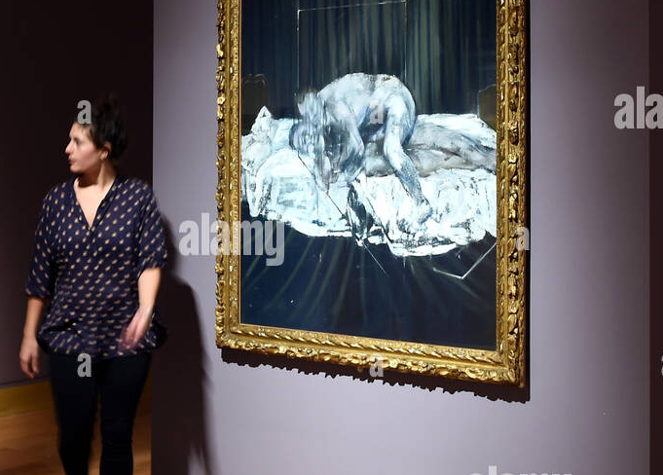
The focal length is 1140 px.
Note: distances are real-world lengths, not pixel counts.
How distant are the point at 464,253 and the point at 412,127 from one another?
1.76 ft

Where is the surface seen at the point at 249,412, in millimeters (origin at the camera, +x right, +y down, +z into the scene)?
(-364, 779, 5025)

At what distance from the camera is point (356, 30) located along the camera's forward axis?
4644 mm

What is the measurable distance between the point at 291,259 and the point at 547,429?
1.33 metres

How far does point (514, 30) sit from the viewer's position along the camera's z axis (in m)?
4.18

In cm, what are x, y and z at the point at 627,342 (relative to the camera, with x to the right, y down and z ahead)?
(101, 36, 397)

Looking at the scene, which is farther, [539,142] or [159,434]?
[159,434]

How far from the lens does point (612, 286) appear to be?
4.00 m

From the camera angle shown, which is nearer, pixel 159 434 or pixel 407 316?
pixel 407 316

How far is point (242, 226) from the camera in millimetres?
5023

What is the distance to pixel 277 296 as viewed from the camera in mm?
4902

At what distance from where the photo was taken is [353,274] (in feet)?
15.3

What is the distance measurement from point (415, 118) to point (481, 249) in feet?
1.92

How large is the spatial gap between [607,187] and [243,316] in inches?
68.8

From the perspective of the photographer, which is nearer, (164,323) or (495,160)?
(495,160)

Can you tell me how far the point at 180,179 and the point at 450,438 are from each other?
69.7 inches

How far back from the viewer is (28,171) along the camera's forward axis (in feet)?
27.1

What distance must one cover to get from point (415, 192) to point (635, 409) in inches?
45.8

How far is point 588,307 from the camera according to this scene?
13.3 ft

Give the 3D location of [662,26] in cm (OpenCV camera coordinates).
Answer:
(113, -72, 404)

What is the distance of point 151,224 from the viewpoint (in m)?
4.61
